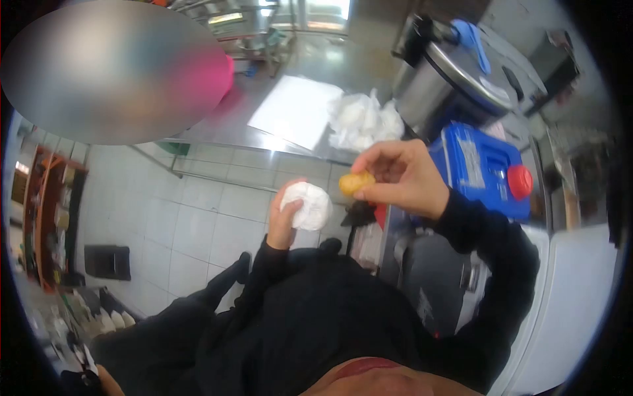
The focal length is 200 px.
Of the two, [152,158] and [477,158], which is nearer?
[477,158]

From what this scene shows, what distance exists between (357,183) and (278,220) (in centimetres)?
18.1

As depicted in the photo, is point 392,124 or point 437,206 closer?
point 437,206

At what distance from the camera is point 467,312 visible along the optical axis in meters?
0.221

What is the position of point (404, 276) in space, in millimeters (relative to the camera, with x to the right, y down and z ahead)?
(263, 231, 517)

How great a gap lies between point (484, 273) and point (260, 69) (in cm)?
92.1

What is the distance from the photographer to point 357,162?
8.08 inches

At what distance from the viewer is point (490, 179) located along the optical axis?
328 mm

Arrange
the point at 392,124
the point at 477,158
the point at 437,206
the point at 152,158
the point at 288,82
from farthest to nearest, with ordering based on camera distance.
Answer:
the point at 152,158
the point at 288,82
the point at 392,124
the point at 477,158
the point at 437,206

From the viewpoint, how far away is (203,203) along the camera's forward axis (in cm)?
143.7

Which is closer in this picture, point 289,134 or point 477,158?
point 477,158

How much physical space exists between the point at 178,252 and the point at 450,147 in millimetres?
1831

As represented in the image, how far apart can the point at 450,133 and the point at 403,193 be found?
32.2 centimetres

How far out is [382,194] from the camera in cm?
19.0

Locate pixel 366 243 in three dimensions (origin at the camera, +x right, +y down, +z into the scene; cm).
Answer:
(32.8, 28.8, 123.2)

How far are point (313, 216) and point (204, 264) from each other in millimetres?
1393

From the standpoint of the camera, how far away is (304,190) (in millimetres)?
331

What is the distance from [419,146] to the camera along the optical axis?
17.8 centimetres

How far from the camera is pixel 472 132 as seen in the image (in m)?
0.358

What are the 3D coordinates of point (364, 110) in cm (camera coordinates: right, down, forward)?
(15.4, -27.0, 57.6)

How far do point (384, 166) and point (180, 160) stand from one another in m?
1.775

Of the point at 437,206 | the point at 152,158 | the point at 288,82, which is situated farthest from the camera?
the point at 152,158

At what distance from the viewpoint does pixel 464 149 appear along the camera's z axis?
13.46 inches
